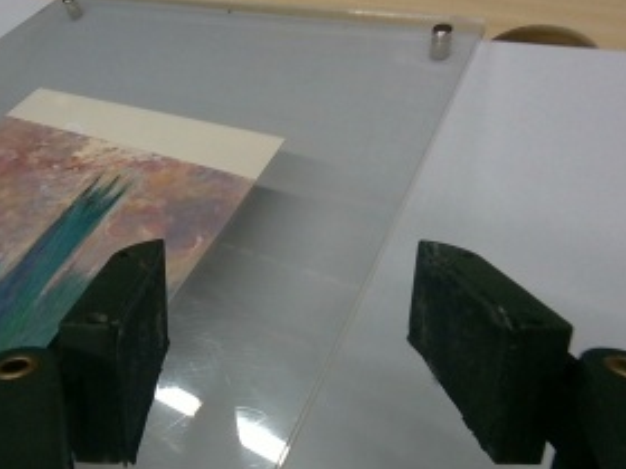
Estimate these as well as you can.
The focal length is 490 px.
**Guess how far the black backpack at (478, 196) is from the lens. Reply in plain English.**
I can't tell, because I don't see any black backpack.

**Find a brass-coloured screw. Give the pixel, then the depth in cm.**
(16, 367), 6.1 centimeters

